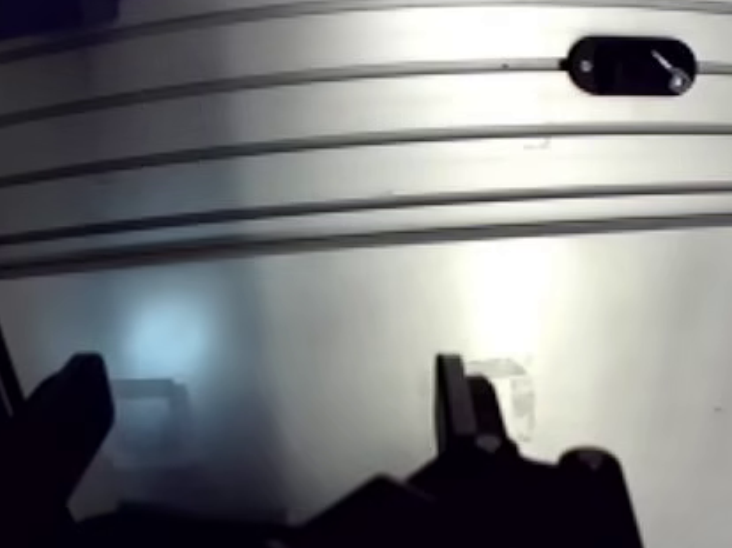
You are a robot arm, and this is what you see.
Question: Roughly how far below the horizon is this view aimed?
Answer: 69 deg

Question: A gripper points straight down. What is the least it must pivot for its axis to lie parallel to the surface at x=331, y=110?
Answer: 90 deg

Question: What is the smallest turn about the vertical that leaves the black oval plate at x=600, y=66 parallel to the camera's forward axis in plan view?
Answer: 87 deg

